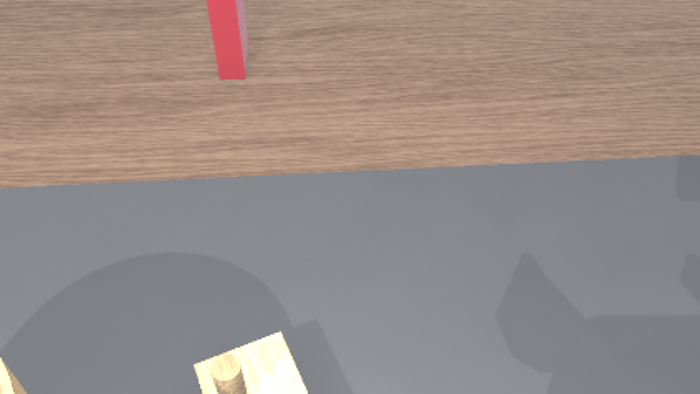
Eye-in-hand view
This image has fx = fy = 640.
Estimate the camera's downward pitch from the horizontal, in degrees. 47°
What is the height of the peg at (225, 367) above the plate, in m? 0.03 m
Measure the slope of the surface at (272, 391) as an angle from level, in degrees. 0°
